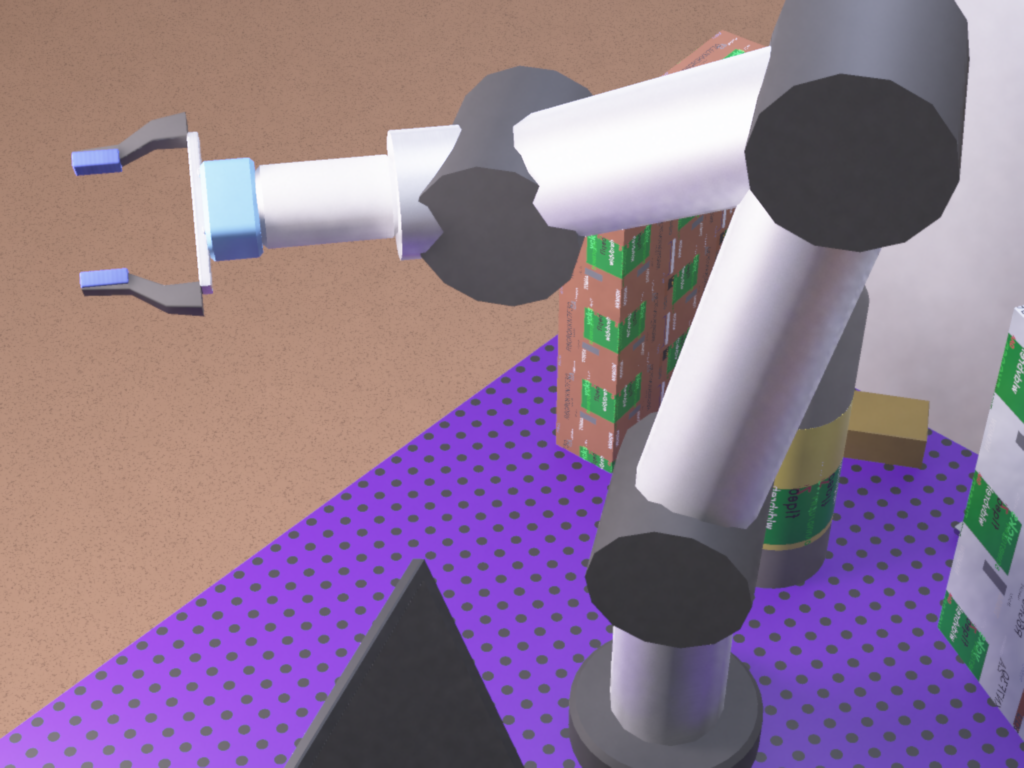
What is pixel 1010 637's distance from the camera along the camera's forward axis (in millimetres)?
1162

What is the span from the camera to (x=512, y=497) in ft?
4.416

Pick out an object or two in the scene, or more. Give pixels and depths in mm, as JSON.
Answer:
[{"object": "block", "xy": [887, 429], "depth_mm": 1356}]

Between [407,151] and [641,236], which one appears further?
[641,236]

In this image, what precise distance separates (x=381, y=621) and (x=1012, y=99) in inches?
35.71

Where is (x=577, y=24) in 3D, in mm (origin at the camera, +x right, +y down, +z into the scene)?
(119, -652, 3280)

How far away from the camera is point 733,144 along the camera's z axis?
0.859m

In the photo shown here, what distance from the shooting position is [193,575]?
228.8 cm

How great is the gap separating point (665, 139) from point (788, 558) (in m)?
0.457

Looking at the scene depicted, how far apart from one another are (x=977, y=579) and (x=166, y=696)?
1.778ft

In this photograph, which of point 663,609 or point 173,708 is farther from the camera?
point 173,708

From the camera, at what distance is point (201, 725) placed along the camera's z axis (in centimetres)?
119.0

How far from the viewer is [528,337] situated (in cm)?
263.2

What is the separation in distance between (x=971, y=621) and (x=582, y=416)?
1.052 ft

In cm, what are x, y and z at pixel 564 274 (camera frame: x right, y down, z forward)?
(2.9, -6.1, 100.3)

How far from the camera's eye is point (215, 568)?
7.536ft

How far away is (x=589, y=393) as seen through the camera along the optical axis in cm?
132.8

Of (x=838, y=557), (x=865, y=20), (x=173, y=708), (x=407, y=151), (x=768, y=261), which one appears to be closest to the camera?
(x=865, y=20)
